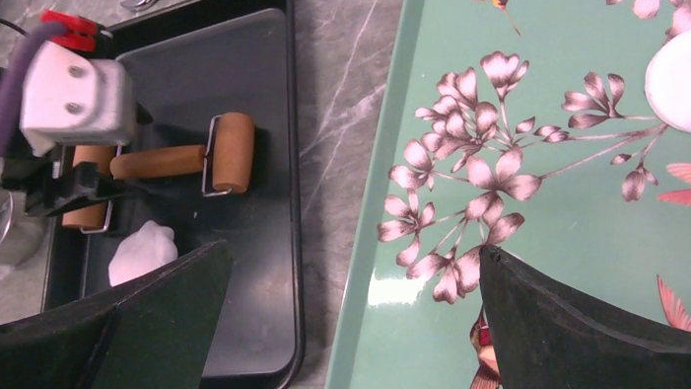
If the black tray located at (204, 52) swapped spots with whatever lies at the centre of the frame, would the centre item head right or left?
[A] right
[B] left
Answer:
[B]
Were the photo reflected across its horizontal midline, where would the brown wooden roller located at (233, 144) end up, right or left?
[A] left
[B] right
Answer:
[A]
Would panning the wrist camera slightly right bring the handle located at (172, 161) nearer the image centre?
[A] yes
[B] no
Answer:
[B]
